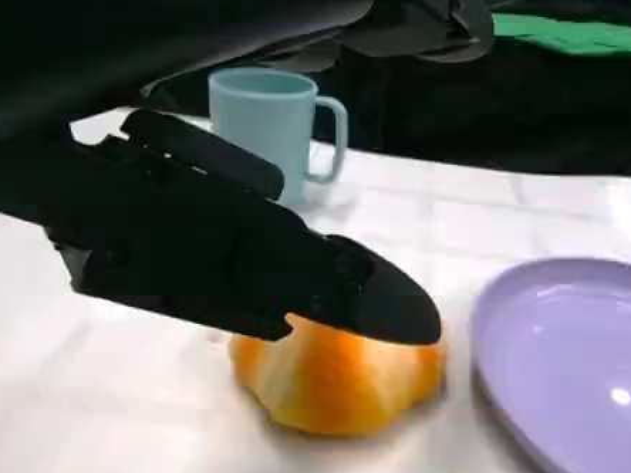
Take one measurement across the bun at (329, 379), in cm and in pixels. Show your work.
Real size ≈ 9.7 cm
Edges: (231, 363), (430, 397)
Size in pixels = √((430 - 231)² + (397 - 363)²) = 202 px
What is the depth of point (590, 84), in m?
0.83
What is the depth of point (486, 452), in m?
0.25
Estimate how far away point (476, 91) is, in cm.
83.7
